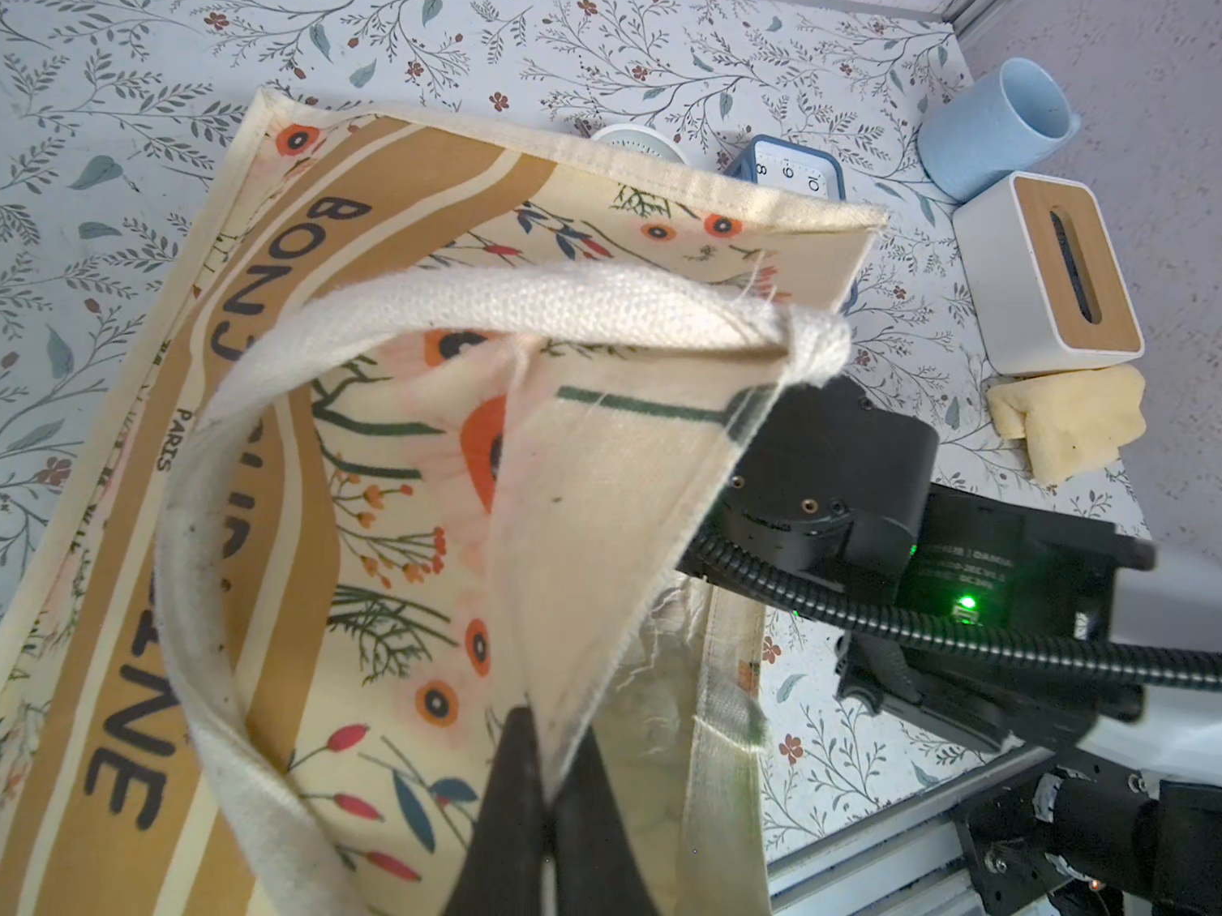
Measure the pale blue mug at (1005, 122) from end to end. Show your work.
Real span: about 15.2 cm
Opposite edges: (929, 176), (1058, 86)
Span in pixels = sqrt((1058 - 929)^2 + (176 - 86)^2) = 157 px
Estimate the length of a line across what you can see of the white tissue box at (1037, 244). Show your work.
Real span: about 18.7 cm
Opposite edges: (1018, 172), (1071, 369)
Span in pixels = sqrt((1071 - 1018)^2 + (369 - 172)^2) = 204 px
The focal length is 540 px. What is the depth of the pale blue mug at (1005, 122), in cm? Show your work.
Distance from the camera = focal length * real span / span in pixels = 540 * 15.2 / 157 = 52.3 cm
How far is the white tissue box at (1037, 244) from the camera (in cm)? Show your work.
Distance from the camera = focal length * real span / span in pixels = 540 * 18.7 / 204 = 49.5 cm
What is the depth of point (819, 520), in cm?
15.2
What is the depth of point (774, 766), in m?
0.378
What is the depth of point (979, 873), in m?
0.392
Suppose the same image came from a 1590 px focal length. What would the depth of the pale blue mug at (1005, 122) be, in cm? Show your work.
Distance from the camera = focal length * real span / span in pixels = 1590 * 15.2 / 157 = 153.9 cm
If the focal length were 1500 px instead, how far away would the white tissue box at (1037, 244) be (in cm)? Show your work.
Distance from the camera = focal length * real span / span in pixels = 1500 * 18.7 / 204 = 137.5 cm
